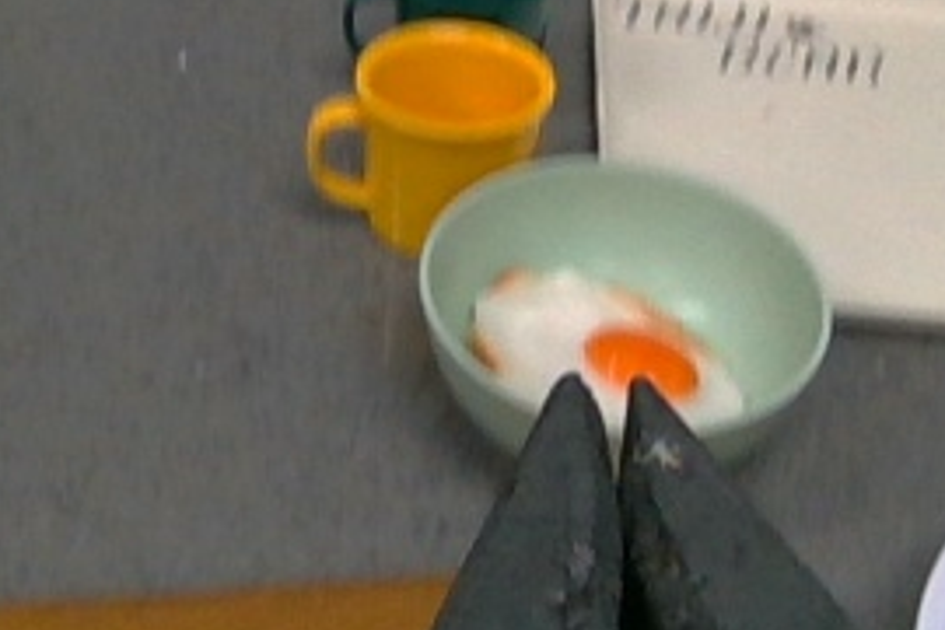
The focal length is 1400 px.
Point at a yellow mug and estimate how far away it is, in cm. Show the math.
Location: (425, 138)
Endpoints: (362, 208), (502, 34)
Apparent span = sqrt((502 - 362)^2 + (208 - 34)^2) = 223 px
Actual span ≈ 9.0 cm
Depth = focal length * actual span / apparent span = 1400 * 9.0 / 223 = 56.5 cm
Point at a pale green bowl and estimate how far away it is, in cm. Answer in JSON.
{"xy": [673, 236], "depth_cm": 51.2}
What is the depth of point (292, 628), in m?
0.397
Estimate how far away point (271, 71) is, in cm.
67.0
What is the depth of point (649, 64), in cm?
68.8
